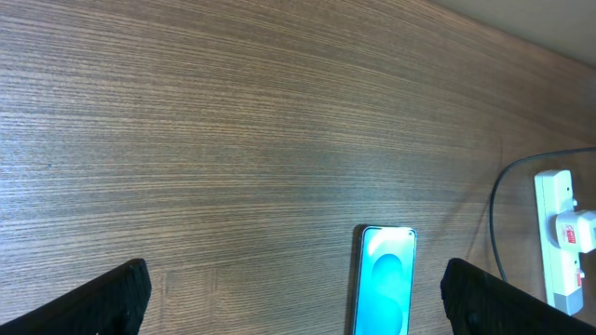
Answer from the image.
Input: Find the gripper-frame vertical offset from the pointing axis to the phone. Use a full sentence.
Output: Looking through the wrist camera, the vertical separation between the gripper's forward line and the phone is 16.5 cm down.
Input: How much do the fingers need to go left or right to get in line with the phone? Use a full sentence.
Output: The lateral shift required before the jaws line up with the phone is 8.6 cm to the right.
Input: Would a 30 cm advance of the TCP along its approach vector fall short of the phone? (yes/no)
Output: no
